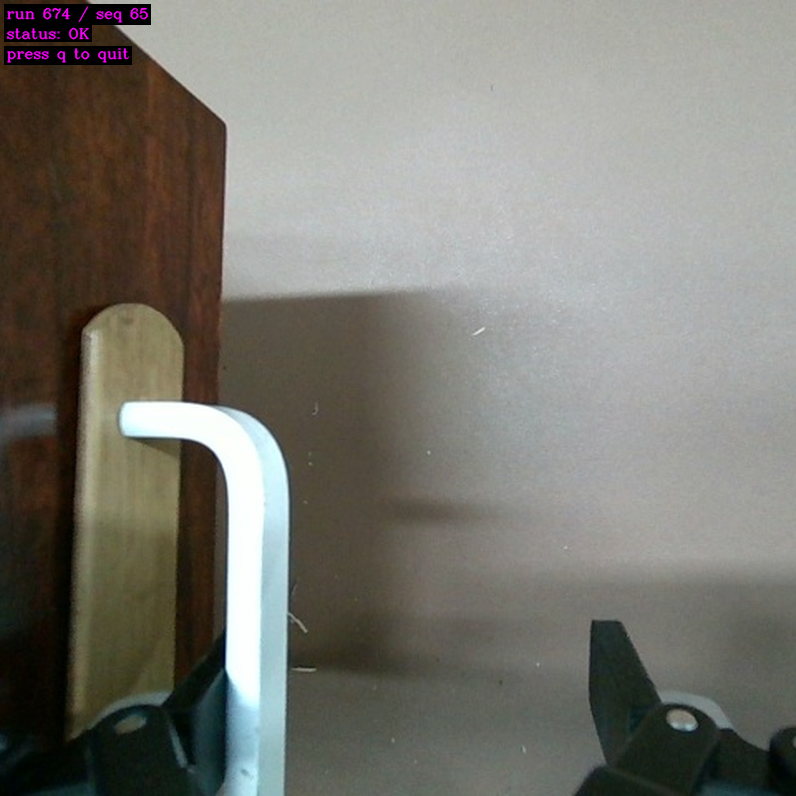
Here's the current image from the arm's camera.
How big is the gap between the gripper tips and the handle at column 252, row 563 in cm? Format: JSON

{"result_cm": 6.5}

